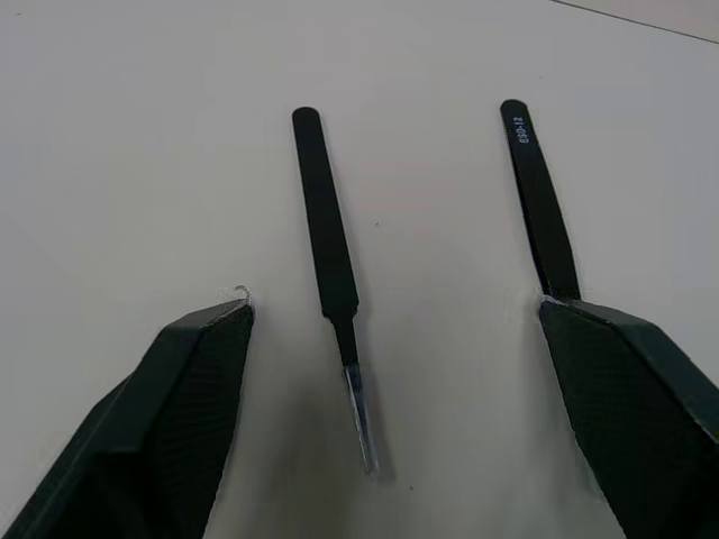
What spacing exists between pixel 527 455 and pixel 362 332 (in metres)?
0.042

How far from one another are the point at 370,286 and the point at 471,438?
40 mm

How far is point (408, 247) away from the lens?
0.113 m

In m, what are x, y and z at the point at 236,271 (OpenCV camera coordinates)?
(-0.030, 0.001, 0.108)

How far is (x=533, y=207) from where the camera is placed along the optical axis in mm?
119

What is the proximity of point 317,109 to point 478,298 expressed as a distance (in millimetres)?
78

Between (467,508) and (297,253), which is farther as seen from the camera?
(297,253)

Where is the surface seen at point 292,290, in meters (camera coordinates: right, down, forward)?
(-0.016, 0.005, 0.106)

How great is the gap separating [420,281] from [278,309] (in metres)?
0.035

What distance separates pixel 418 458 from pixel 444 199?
68mm

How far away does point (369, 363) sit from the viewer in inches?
3.82

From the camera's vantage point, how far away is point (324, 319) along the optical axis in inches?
4.02

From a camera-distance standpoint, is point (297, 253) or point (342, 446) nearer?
point (342, 446)

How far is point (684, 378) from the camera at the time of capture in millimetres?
61

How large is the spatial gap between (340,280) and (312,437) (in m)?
0.036

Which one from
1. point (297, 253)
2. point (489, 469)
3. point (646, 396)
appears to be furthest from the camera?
point (297, 253)

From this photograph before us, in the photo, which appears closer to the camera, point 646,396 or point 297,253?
point 646,396

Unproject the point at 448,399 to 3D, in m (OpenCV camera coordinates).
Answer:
(0.019, 0.028, 0.094)

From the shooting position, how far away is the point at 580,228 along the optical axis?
11.8 centimetres

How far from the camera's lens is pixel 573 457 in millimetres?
88

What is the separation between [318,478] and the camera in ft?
0.279

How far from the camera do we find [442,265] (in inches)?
4.37

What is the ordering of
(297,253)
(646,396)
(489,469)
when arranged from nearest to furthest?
(646,396)
(489,469)
(297,253)
